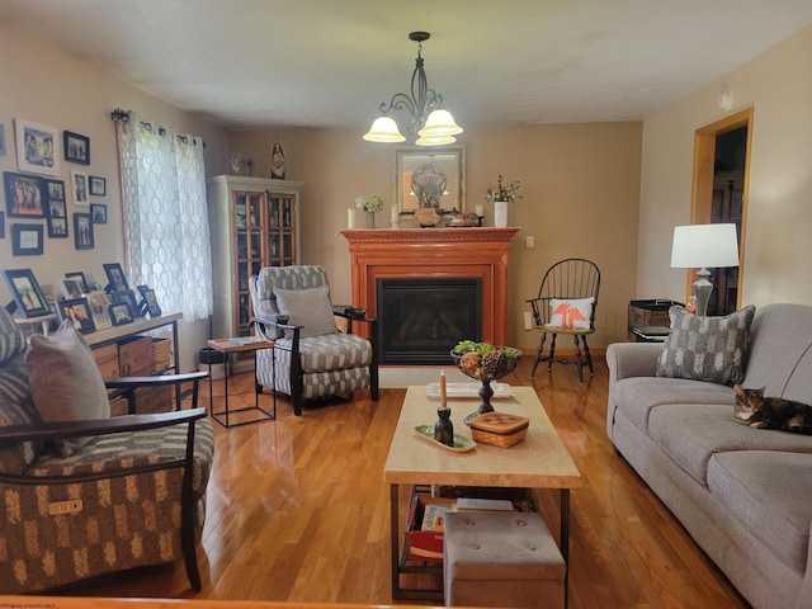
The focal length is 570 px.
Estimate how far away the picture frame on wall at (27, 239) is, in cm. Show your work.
Edge pixels: (27, 223), (27, 256)
True span ≈ 18.2 cm
Apparent span = 256 - 223 = 33 px
Distance from the camera = focal length · true span / apparent span = 570 · 18.2 / 33 = 314.4 cm
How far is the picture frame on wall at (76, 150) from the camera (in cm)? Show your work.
Edge pixels: (76, 132), (76, 164)
True span ≈ 20.0 cm
Apparent span = 164 - 132 = 32 px
Distance from the camera = focal length · true span / apparent span = 570 · 20.0 / 32 = 356.2 cm
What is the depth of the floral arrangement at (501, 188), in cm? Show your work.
Edge pixels: (486, 196), (522, 196)
True span ≈ 35.6 cm
Apparent span = 522 - 486 = 36 px
Distance from the camera = focal length · true span / apparent span = 570 · 35.6 / 36 = 563.7 cm
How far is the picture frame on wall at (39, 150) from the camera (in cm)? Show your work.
Edge pixels: (36, 122), (36, 173)
True span ≈ 29.0 cm
Apparent span = 173 - 122 = 51 px
Distance from the camera = focal length · true span / apparent span = 570 · 29.0 / 51 = 324.1 cm
